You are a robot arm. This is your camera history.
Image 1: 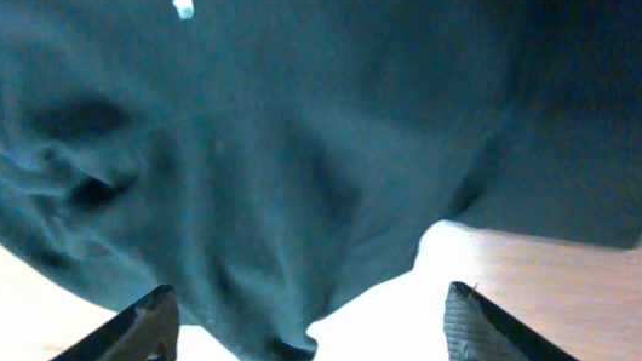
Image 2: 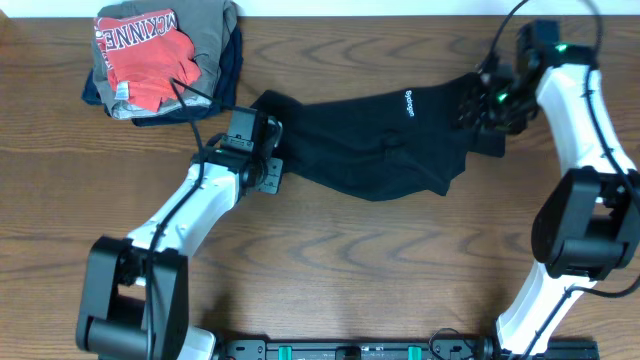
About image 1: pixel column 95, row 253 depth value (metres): 0.257
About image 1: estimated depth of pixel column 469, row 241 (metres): 0.187
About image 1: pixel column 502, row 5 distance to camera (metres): 0.142
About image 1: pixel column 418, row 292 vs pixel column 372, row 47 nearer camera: pixel column 372, row 47
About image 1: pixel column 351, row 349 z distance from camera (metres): 0.230
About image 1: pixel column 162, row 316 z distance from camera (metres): 0.086
